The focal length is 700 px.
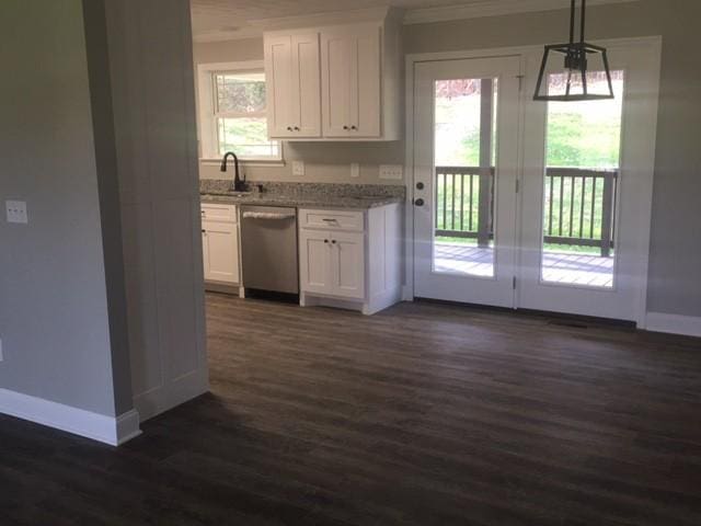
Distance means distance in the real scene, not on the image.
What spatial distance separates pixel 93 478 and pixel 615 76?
4.31 m

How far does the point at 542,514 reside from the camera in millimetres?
2703

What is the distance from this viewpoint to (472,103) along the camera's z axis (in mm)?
5605

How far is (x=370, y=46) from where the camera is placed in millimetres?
5613

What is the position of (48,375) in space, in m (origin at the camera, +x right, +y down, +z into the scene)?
(-1.52, 0.56, 3.53)

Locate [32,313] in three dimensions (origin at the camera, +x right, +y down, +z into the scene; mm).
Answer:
(-1594, 255, 3521)

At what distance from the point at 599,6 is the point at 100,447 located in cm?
439

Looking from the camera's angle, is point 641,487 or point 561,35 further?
point 561,35

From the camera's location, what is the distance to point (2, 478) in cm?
305

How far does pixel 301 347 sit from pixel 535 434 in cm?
192

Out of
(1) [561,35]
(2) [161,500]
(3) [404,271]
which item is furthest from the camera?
(3) [404,271]

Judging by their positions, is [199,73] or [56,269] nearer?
[56,269]

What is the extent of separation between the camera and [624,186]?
203 inches

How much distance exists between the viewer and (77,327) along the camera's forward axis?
11.0 ft

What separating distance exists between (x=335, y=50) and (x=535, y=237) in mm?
2216

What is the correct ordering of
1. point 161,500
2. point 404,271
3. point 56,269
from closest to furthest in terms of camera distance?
point 161,500, point 56,269, point 404,271

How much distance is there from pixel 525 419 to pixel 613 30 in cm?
302

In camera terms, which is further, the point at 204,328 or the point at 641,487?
the point at 204,328

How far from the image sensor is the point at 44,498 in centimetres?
288

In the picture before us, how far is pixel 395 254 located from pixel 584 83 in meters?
3.31

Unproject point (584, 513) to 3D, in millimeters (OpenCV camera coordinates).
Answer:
(901, 964, 2707)

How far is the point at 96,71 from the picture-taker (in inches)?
120

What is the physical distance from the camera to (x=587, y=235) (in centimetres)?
537
